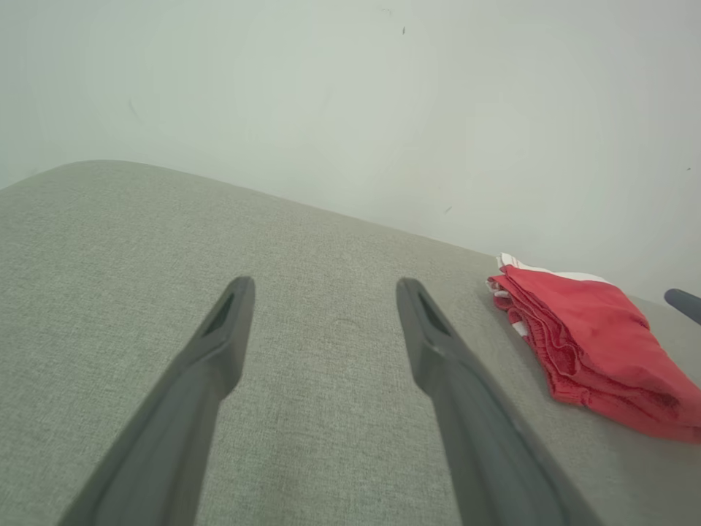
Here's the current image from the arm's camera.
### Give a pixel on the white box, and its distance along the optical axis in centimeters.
no white box visible

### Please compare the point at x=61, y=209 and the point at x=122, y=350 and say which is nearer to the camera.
the point at x=122, y=350

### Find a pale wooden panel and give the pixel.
no pale wooden panel in this image

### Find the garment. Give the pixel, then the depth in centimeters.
x=602, y=341, 29 cm

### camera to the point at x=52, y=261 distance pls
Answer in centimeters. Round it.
~24 cm

